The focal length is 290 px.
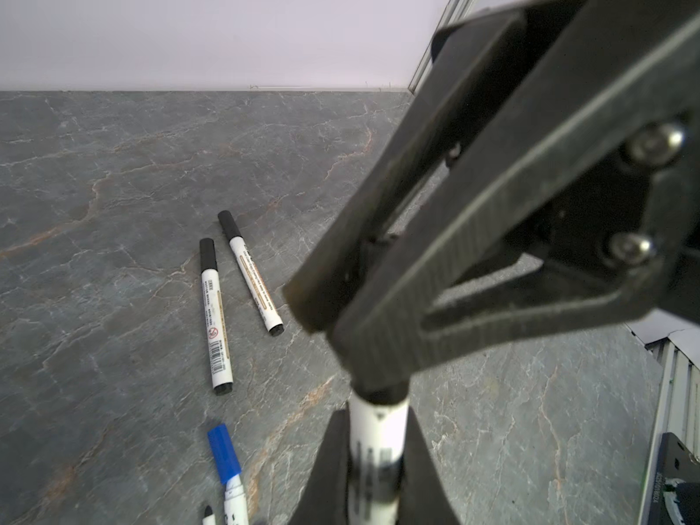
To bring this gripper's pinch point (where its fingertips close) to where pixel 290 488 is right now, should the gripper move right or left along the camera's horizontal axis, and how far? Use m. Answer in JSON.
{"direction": "left", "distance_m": 0.048}

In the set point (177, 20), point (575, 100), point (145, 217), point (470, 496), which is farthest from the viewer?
point (177, 20)

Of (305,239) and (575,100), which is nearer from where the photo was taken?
(575,100)

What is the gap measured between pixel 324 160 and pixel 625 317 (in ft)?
1.362

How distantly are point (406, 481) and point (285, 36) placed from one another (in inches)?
21.92

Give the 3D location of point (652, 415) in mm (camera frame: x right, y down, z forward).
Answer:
(434, 205, 403)

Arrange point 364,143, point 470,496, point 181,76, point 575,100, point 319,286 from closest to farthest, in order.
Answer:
point 575,100 < point 319,286 < point 470,496 < point 181,76 < point 364,143

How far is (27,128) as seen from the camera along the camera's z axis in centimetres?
30.4

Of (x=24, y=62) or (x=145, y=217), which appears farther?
(x=24, y=62)

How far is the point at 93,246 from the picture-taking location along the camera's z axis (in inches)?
10.58

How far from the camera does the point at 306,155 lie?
429 millimetres

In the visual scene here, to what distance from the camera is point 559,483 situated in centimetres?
30.1

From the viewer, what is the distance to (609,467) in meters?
0.333

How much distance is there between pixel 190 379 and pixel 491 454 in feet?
0.941

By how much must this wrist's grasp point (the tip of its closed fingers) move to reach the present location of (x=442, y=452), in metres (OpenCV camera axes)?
(0.084, 0.117, 0.182)

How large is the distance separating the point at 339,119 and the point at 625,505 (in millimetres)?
611

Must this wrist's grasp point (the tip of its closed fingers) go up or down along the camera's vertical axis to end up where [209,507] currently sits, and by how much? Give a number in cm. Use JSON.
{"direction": "down", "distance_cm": 10.1}

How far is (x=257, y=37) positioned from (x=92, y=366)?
0.438 metres

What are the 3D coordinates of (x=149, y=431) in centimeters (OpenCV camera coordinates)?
(-14.0, 11.1, 21.7)

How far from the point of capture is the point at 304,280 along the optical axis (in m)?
0.061

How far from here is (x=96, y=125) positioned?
33.4cm

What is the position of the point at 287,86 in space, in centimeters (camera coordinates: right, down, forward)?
(-10.6, -28.3, 51.1)

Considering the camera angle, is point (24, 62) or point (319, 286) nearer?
point (319, 286)

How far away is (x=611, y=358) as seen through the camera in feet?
1.424

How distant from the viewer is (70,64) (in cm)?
34.5

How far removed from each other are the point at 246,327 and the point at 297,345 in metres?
0.049

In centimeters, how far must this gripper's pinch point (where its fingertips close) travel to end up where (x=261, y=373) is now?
18.8
